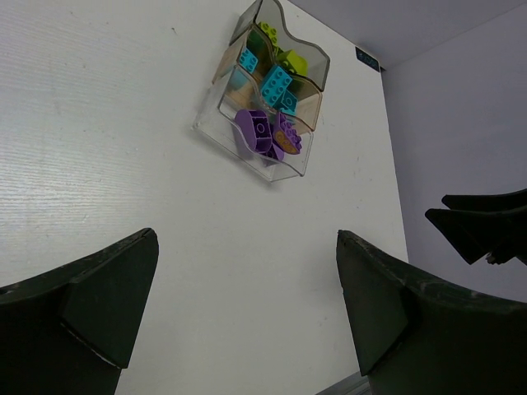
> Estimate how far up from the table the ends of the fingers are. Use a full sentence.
To bring its tips level with the table, the hand must descend 9.5 inches.
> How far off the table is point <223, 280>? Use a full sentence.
Measured up from the table, point <223, 280> is at 0.0 inches.
